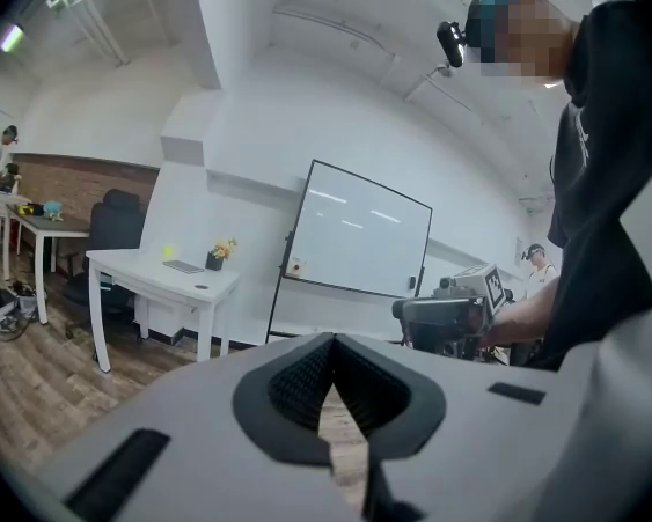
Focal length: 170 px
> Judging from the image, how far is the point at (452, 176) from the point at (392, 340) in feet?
7.0 feet
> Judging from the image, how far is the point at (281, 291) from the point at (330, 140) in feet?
4.6 feet
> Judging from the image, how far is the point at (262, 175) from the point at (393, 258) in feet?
4.2 feet
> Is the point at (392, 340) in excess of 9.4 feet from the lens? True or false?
false
